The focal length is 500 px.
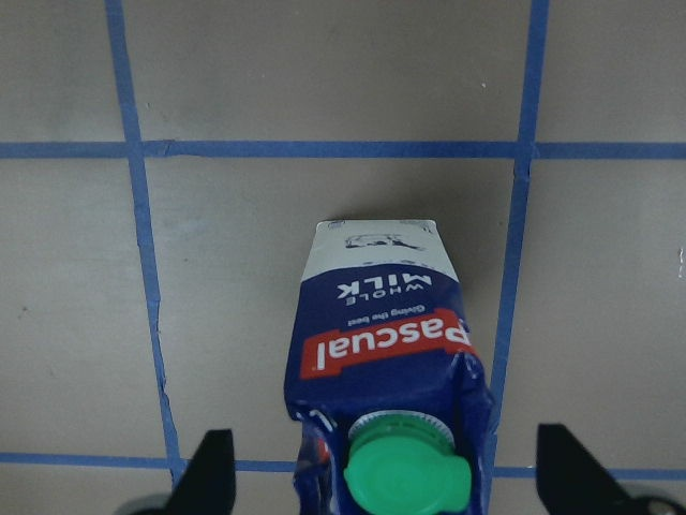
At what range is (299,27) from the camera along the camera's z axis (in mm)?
277

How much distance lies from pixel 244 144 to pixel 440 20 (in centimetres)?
13.1

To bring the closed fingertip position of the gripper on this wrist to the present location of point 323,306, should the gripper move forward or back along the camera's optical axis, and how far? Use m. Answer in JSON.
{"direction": "forward", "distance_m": 0.024}

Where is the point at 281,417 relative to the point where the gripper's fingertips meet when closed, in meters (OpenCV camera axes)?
(-0.058, 0.059, 0.203)

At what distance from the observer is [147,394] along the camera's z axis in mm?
361

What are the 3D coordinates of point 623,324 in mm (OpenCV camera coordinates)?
(183, 44, 328)

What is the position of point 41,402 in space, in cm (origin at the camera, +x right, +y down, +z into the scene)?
(-22.5, 10.7, 36.7)

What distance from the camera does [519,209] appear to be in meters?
0.306

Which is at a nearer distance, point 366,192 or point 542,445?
point 542,445

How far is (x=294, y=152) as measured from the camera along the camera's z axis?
11.81 inches

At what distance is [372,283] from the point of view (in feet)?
0.623

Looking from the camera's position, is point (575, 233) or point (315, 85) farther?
point (575, 233)

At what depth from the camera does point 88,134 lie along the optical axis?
0.301m

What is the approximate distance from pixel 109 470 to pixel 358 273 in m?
0.306

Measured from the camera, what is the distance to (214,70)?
0.286m

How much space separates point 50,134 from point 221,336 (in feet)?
0.540

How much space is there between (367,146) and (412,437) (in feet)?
0.651

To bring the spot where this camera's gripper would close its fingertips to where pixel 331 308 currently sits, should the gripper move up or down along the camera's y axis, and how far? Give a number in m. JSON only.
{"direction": "up", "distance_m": 0.039}

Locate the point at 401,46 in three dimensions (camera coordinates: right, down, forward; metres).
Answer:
(0.031, -0.118, 0.278)

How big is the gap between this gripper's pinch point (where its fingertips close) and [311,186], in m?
0.181

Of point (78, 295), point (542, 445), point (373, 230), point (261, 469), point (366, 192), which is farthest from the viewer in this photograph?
point (261, 469)

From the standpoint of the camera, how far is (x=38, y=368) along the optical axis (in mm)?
358

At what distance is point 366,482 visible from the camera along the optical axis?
0.141 m

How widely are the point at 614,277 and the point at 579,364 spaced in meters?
0.065

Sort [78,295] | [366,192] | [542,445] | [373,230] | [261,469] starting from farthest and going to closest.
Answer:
[261,469] > [78,295] > [366,192] > [373,230] > [542,445]

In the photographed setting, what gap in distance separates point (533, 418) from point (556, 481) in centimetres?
24.2

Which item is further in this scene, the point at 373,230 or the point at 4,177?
the point at 4,177
